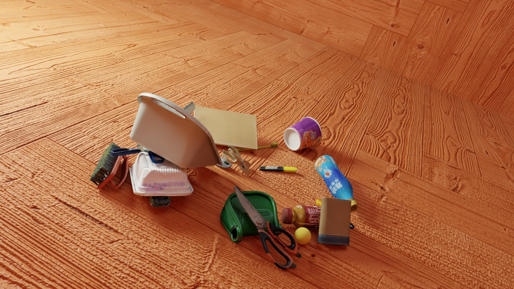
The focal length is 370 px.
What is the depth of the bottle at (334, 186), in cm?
111.4
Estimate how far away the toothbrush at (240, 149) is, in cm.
121.0
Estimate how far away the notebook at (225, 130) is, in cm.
119.9
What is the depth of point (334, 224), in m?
0.901
